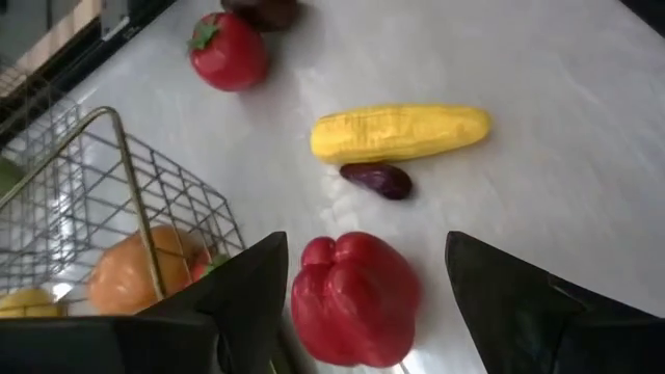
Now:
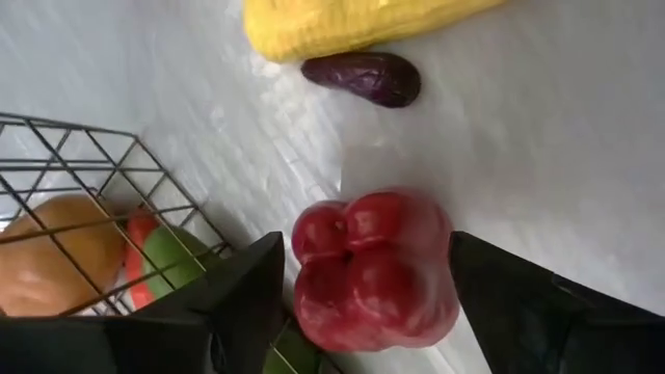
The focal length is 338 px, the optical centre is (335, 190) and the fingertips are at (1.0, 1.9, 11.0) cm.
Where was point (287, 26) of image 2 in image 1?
[333, 141]
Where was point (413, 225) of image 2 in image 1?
[378, 257]
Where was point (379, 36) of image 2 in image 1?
[387, 154]
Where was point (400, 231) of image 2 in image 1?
[368, 255]
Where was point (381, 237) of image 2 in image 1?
[354, 253]
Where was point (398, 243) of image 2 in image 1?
[365, 262]
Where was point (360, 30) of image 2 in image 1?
[374, 148]
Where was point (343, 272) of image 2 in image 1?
[326, 275]
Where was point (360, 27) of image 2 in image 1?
[374, 146]
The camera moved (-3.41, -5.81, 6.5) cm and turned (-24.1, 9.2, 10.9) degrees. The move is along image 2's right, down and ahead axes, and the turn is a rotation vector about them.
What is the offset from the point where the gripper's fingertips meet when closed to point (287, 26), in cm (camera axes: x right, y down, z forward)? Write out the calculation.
Same point in image 1: (333, 141)
Lens distortion: small
Corrected for the turn = (333, 141) rotated by (24.1, -9.2, -10.9) degrees = (246, -18)
Shift in y = -18 - 26 = -44 px
Pixels from centre = -18 - 190 = -208 px
Depth = (focal length * move down - pixels from centre * move ahead) / shift = (338 * (-5.81) - (-208) * 6.5) / (-44) = (-1963.78 - (-1352)) / (-44) = -611.78 / (-44) = 13.9 cm
Right of the camera = (x - centre x) * depth / focal length = (287 - 335) * 13.9 / 338 = -2.0 cm
Down from the camera = (y - centre y) * depth / focal length = (26 - 190) * 13.9 / 338 = -6.7 cm
From the fingertips = (right, down, depth) - fingertips = (-2.0, -6.7, 13.9) - (1.0, 1.9, 11.0) = (-3.0, -8.6, 2.9) cm
Would the fingertips close on that exact spot? no
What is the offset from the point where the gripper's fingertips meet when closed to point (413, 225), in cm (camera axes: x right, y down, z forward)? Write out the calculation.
Same point in image 1: (378, 257)
Lens distortion: small
Corrected for the turn = (378, 257) rotated by (24.1, -9.2, -10.9) degrees = (321, 109)
Shift in y = 109 - 225 = -116 px
Pixels from centre = 109 - 190 = -81 px
Depth = (focal length * move down - pixels from centre * move ahead) / shift = (338 * (-5.81) - (-81) * 6.5) / (-116) = (-1963.78 - (-526.5)) / (-116) = -1437.28 / (-116) = 12.4 cm
Right of the camera = (x - centre x) * depth / focal length = (413 - 335) * 12.4 / 338 = 2.9 cm
Down from the camera = (y - centre y) * depth / focal length = (225 - 190) * 12.4 / 338 = 1.3 cm
From the fingertips = (right, down, depth) - fingertips = (2.9, 1.3, 12.4) - (1.0, 1.9, 11.0) = (1.9, -0.6, 1.4) cm
Would the fingertips close on that exact spot? maybe
